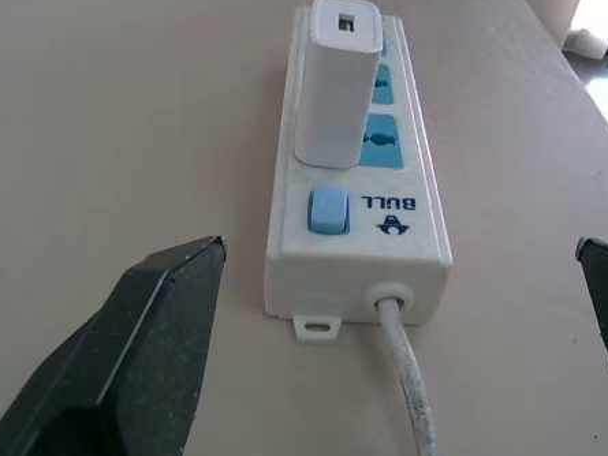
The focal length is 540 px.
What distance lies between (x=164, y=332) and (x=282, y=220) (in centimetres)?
9.2

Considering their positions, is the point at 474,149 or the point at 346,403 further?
the point at 474,149

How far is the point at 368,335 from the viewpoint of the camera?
0.583ft

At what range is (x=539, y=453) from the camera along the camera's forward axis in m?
0.151

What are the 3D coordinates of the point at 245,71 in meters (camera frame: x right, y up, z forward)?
(-0.031, 0.085, 0.293)

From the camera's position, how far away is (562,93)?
29.5 cm

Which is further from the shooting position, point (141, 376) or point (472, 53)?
point (472, 53)

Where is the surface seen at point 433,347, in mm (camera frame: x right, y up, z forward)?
(43, -40, 177)

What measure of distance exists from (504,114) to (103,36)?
229 mm

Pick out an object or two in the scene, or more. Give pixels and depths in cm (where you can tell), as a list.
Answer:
- white cord [422,426]
- white charger [338,82]: 15.8 cm
- blue switch [327,210]: 16.2 cm

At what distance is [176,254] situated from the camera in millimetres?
90

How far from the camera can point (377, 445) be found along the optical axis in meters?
0.151

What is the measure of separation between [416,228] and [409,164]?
3.1cm

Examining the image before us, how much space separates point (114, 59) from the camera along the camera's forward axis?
0.971 ft

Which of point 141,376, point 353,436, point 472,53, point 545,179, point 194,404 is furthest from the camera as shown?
point 472,53

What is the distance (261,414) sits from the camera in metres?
0.157

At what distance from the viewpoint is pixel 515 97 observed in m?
0.289
